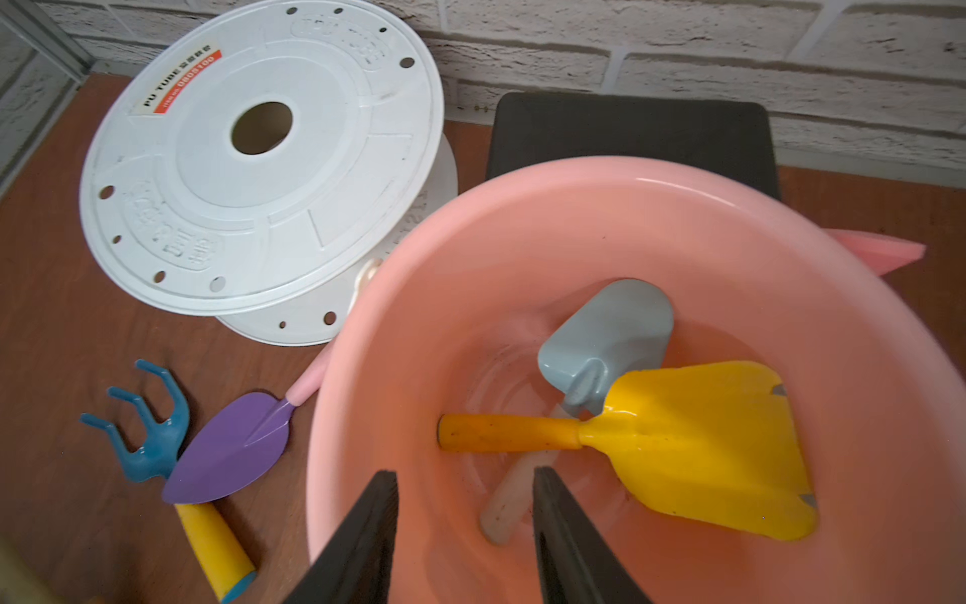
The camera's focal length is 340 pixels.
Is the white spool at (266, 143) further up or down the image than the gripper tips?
up
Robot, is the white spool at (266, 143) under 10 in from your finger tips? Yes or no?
no
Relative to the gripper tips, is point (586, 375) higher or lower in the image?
higher
